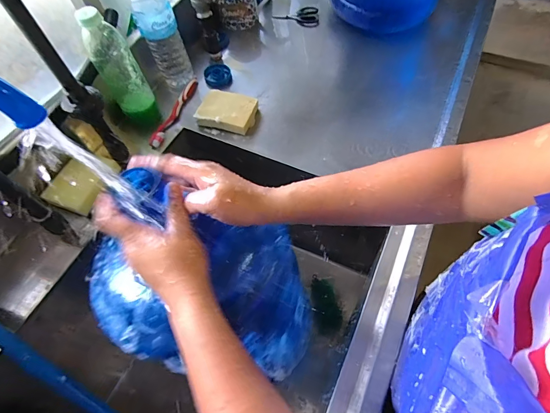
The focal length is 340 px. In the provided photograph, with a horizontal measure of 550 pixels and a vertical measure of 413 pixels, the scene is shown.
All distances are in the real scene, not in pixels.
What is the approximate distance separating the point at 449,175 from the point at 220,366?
0.280m

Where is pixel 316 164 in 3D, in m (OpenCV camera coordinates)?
(0.074, -0.074, 0.593)

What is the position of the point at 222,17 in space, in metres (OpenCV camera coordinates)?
(-0.114, -0.420, 0.765)

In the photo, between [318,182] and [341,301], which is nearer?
[318,182]

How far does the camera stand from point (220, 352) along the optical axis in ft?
1.003

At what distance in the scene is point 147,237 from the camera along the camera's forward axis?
1.136 feet

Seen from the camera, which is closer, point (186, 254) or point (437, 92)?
point (186, 254)

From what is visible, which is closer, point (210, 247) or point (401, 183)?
point (401, 183)

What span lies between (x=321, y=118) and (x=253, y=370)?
0.471m

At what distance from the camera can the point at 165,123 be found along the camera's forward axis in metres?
0.682

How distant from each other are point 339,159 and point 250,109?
0.190m

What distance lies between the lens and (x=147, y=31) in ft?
1.999

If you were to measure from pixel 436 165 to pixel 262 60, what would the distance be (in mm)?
670

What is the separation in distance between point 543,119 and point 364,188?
6.077 ft

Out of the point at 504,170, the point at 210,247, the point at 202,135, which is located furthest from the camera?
the point at 202,135

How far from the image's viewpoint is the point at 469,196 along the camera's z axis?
32.6 cm

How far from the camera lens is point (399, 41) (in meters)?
0.727

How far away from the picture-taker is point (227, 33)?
0.793 metres

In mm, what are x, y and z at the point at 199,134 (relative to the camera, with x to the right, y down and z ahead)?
(-139, -137, 655)

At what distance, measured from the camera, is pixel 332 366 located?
753 millimetres

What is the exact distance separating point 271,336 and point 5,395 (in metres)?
0.382

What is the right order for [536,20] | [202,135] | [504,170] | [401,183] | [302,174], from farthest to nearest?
[536,20]
[202,135]
[302,174]
[401,183]
[504,170]

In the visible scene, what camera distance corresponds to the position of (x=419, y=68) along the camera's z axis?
0.696 meters
